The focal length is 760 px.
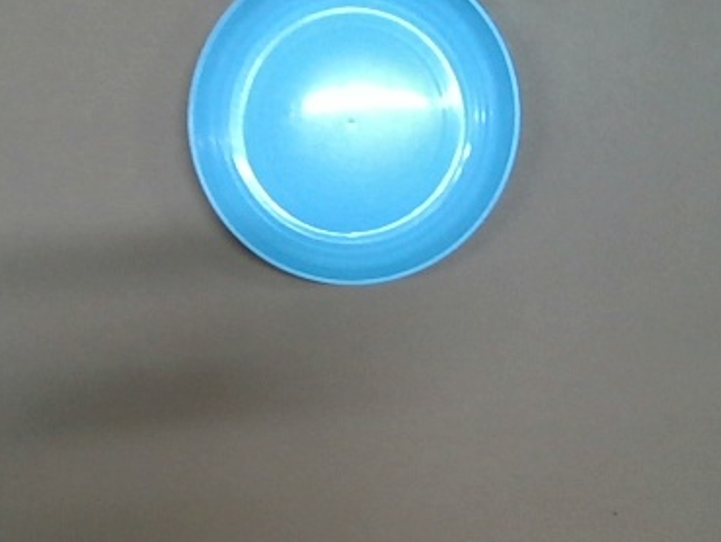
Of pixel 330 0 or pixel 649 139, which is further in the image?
pixel 649 139

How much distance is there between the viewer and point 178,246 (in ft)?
1.567

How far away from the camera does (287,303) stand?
489mm

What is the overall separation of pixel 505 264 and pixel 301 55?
0.185m

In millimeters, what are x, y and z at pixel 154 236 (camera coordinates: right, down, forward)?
(-132, -22, 475)

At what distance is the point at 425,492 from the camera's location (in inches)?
20.26

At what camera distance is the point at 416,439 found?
509mm

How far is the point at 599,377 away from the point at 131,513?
0.328m

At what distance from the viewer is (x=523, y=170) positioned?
0.487m

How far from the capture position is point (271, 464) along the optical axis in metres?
0.504

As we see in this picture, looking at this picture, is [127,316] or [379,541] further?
[379,541]

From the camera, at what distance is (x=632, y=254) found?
501 millimetres

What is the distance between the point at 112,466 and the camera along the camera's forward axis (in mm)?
495

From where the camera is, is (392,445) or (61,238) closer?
(61,238)

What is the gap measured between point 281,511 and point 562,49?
35.0 centimetres

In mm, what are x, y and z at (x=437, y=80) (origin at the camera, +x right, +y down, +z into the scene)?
(46, -116, 470)

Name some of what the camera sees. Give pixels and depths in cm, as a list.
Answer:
- blue plate [355,116]: 46.9 cm

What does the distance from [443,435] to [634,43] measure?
0.904 feet
